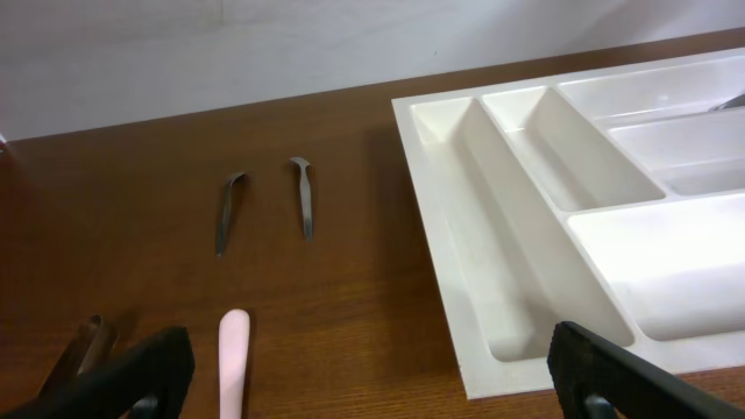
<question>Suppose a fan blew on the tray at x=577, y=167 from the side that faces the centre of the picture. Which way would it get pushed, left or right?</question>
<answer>right</answer>
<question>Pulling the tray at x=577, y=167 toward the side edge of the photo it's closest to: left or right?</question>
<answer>right</answer>
